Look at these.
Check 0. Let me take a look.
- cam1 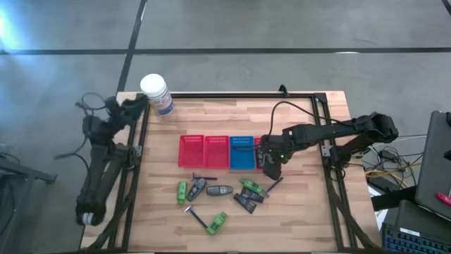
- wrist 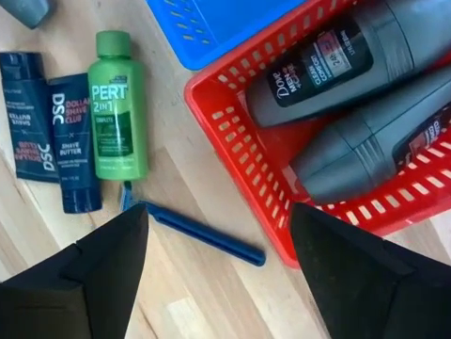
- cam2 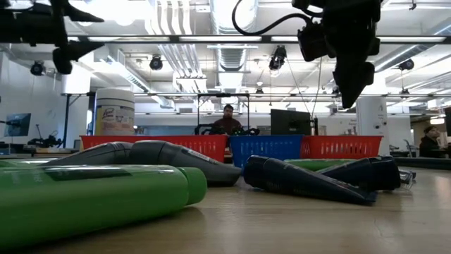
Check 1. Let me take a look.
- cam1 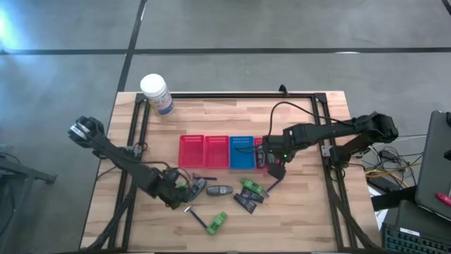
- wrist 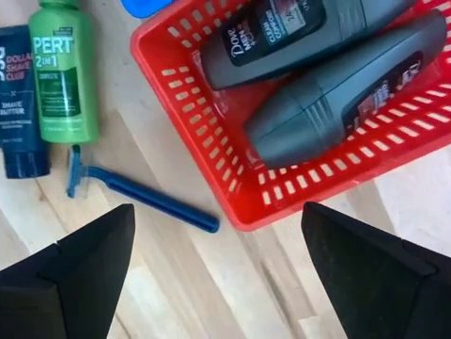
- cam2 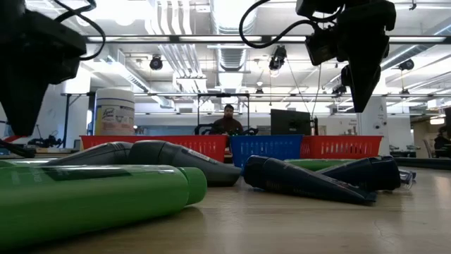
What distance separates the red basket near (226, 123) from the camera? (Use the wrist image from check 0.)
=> 17.6 cm.
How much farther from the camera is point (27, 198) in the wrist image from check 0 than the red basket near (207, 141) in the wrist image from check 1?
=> 8.3 cm.
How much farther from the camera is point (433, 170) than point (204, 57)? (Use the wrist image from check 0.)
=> 2.3 cm.
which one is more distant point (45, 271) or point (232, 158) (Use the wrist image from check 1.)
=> Point (232, 158).
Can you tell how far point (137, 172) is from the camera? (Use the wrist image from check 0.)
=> 20.5 cm.
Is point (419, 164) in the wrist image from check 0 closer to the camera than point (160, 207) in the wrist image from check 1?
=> Yep.
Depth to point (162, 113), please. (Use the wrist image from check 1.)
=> 20.1 cm.
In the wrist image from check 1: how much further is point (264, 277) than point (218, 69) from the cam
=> 6.2 cm.
